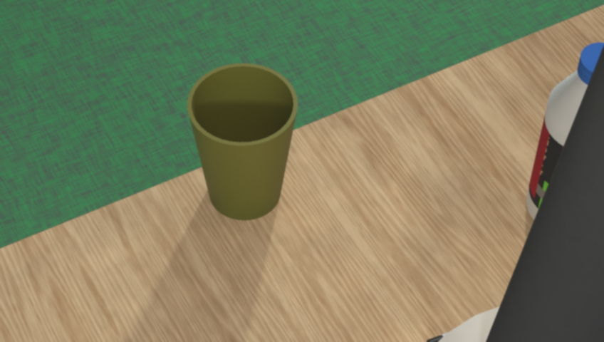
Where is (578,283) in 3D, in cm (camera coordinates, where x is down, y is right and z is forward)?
(5.5, 13.5, 68.3)

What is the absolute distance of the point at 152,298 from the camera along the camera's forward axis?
98.2 centimetres

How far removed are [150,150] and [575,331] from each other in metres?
1.496

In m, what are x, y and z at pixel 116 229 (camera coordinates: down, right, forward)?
(0.042, -0.135, 1.020)

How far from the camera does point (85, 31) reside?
231.2cm

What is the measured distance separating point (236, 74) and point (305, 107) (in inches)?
48.08

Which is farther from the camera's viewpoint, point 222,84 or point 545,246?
point 222,84

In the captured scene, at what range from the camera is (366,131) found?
3.552ft

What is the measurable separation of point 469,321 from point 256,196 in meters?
0.237

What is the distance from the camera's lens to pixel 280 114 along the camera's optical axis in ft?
3.286

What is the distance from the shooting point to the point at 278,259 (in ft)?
3.298

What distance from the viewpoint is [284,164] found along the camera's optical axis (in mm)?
997

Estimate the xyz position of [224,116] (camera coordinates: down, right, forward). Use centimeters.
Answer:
(-3.9, -5.6, 101.7)

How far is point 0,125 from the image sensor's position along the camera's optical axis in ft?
7.157

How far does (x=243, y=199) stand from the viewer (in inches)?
39.46

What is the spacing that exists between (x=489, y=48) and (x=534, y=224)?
1626 mm

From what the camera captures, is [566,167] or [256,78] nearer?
[566,167]

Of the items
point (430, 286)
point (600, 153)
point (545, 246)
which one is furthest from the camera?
point (430, 286)

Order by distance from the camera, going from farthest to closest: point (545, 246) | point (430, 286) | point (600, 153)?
point (430, 286) → point (545, 246) → point (600, 153)

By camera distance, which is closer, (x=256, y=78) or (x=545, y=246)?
(x=545, y=246)

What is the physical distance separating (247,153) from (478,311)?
0.196m

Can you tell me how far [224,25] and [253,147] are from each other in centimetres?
140.1

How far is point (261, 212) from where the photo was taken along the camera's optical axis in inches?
40.29
